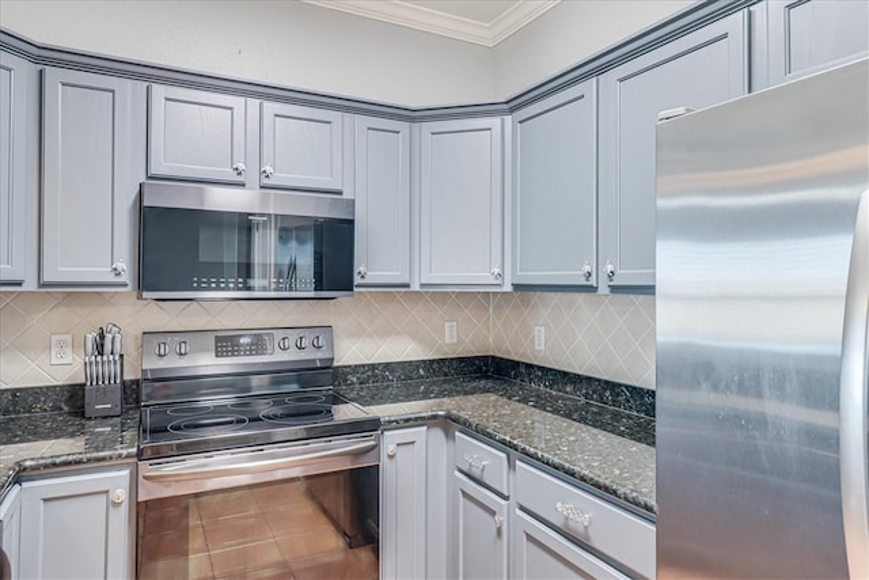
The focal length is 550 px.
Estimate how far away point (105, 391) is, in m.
2.010
